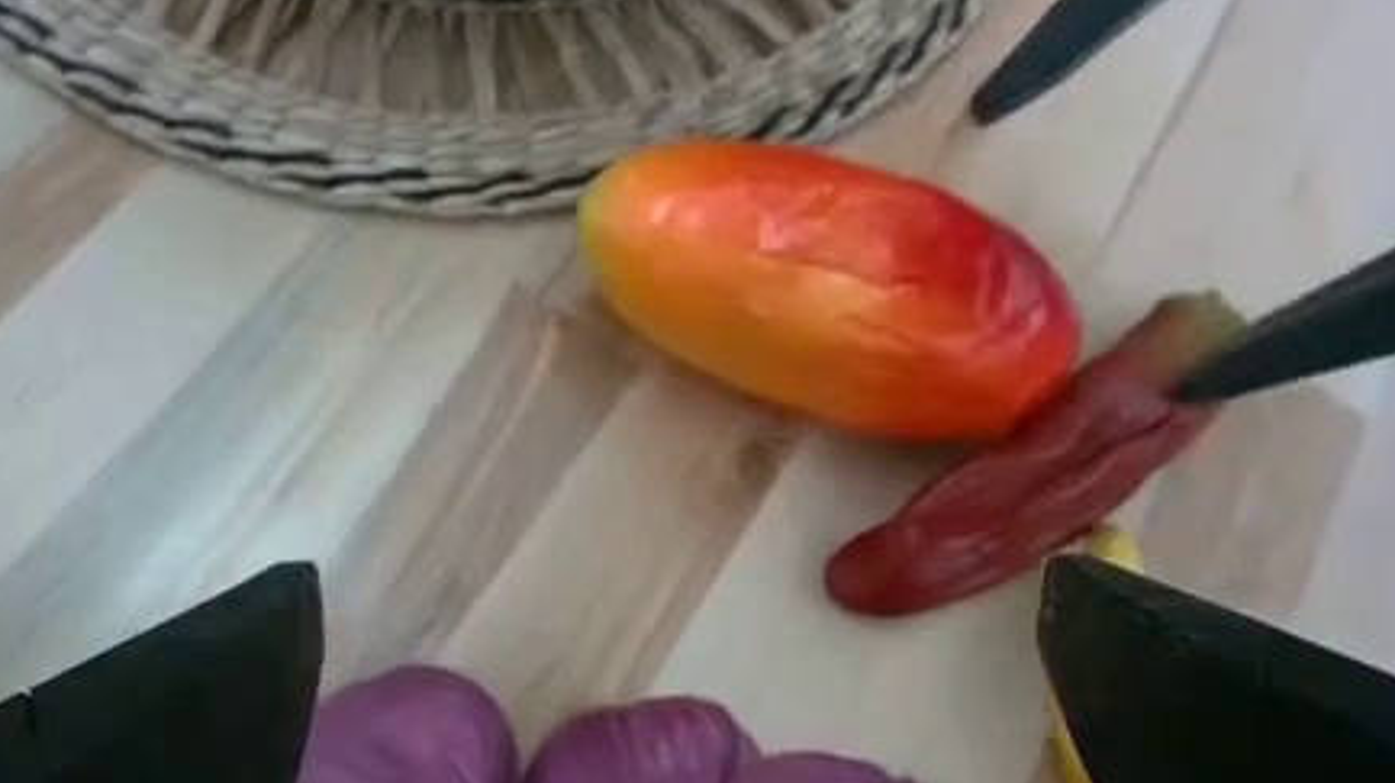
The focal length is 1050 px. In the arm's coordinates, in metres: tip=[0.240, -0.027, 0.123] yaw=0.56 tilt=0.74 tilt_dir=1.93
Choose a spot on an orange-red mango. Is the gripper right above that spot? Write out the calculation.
Orange-red mango: at (829, 288)
Going straight down, the gripper lands at: (524, 728)
Gap right in the image ≈ 0.057 m
Gap up in the image ≈ 0.087 m
Image right, in the arm's axes = (cos(yaw), sin(yaw)) = (cos(0.56), sin(0.56)) = (0.847, 0.531)
Image up, in the arm's axes = (-sin(yaw), cos(yaw)) = (-0.531, 0.847)
Move = gap right × image right + gap up × image up = 0.057 × (0.847, 0.531) + 0.087 × (-0.531, 0.847) = (0.002, 0.104) m
Goal = tip + move = (0.240, -0.027) + (0.002, 0.104) = (0.242, 0.077) m
Distance to move = √(0.002² + 0.104²) = 0.104 m
Lined up (within 0.02 m)? 0.104 ≥ 0.02, so no
